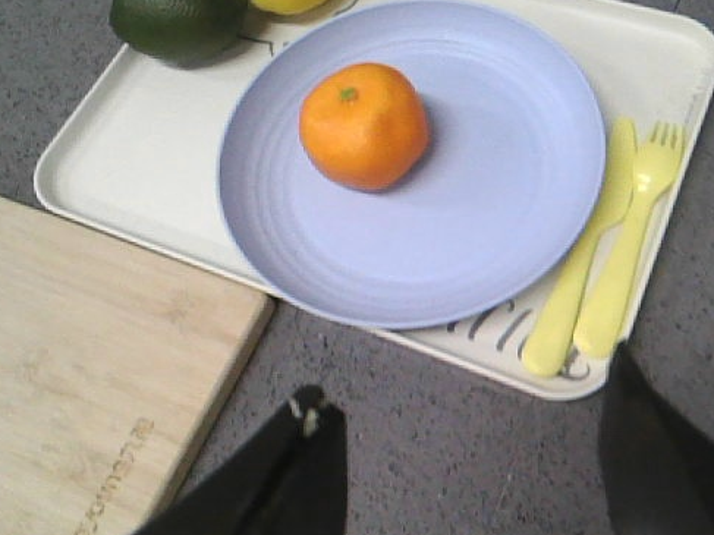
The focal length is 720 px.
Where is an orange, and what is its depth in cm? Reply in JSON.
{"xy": [362, 119], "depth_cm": 39.2}
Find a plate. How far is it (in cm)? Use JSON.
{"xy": [431, 251], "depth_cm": 42.5}
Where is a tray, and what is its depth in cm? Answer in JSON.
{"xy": [128, 170], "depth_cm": 46.9}
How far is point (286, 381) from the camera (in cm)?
40.0
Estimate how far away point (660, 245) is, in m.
0.42
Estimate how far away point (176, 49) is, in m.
0.47
